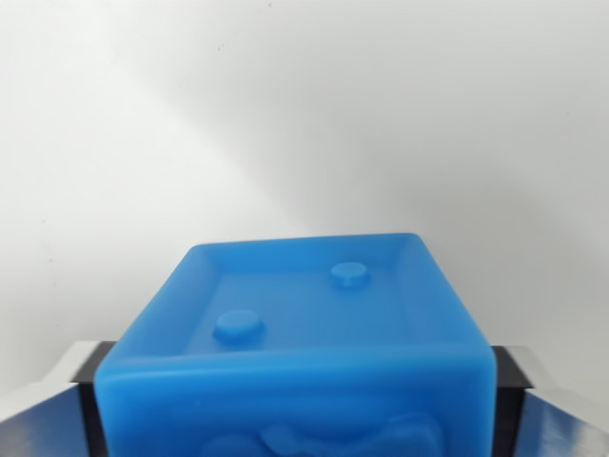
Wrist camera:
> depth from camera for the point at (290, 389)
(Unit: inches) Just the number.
2.9
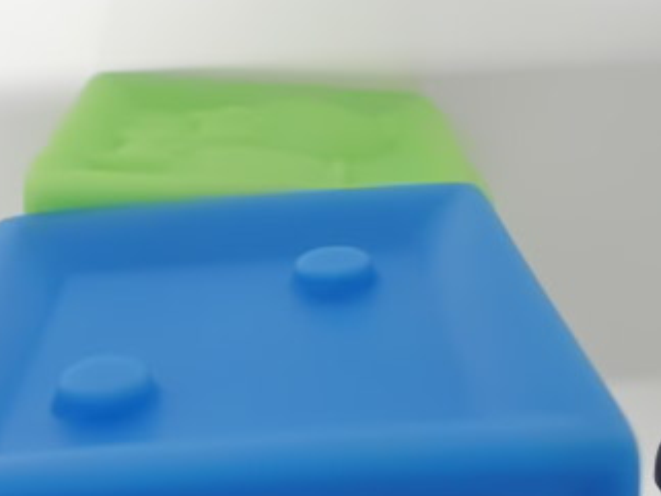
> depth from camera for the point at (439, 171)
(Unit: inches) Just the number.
5.4
